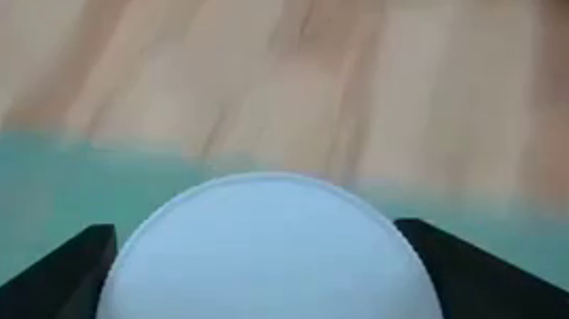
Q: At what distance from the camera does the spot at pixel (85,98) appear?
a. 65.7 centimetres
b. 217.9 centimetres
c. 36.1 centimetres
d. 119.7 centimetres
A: c
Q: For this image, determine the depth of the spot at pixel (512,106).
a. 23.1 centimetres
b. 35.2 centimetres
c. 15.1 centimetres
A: b
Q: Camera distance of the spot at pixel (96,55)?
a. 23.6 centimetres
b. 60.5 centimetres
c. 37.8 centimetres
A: c
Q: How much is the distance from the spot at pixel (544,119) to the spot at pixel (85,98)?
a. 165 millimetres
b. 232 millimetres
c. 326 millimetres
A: b
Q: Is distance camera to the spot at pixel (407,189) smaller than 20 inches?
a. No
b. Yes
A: b
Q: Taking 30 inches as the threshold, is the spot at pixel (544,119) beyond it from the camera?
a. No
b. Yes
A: a
